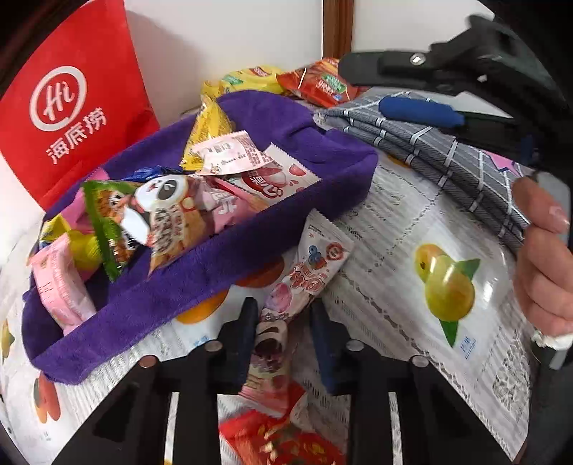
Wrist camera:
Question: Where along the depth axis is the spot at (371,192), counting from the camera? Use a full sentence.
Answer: The scene depth at the spot at (371,192) is 17.9 centimeters.

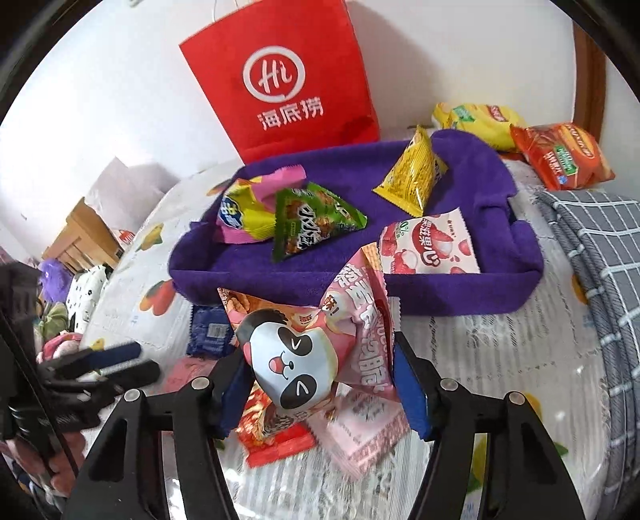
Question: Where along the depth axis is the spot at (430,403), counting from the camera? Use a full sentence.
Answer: The scene depth at the spot at (430,403) is 6.4 centimeters.

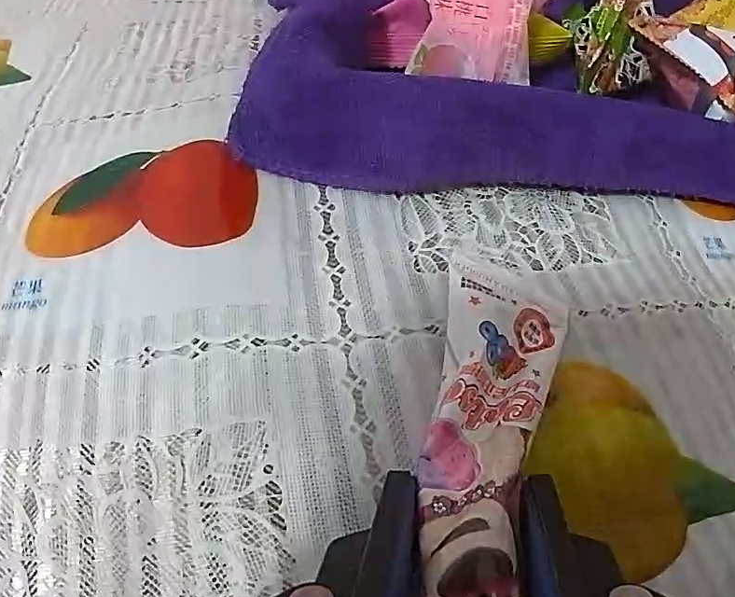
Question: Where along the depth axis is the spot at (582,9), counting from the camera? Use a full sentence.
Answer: The scene depth at the spot at (582,9) is 24.0 centimeters.

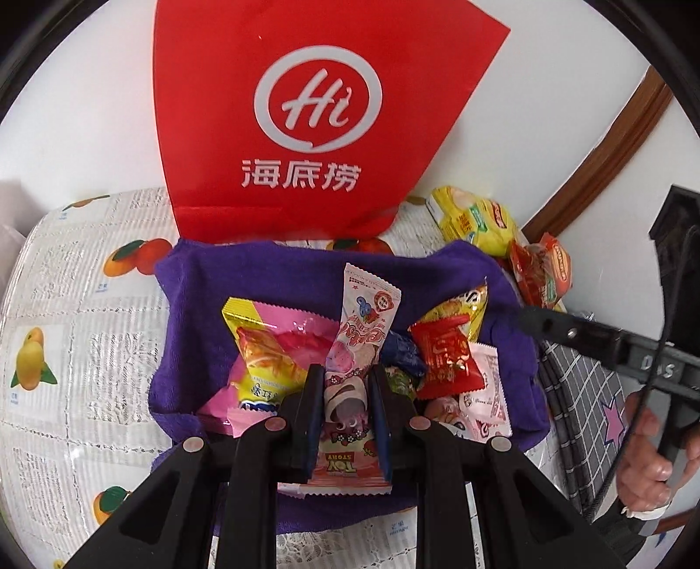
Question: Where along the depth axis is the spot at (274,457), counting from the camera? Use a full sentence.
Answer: The scene depth at the spot at (274,457) is 6.7 centimeters.

